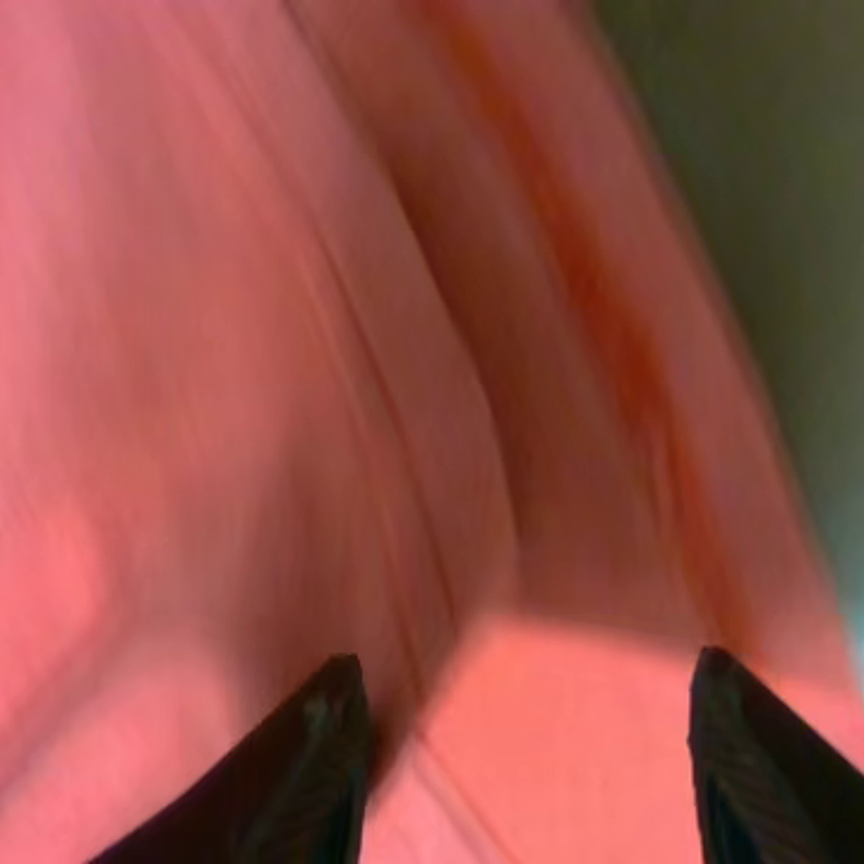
the red fabric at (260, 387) horizontal offset from tool tip: left: 40 mm
the red fabric forward distance from tips along the gripper's axis: 38 mm
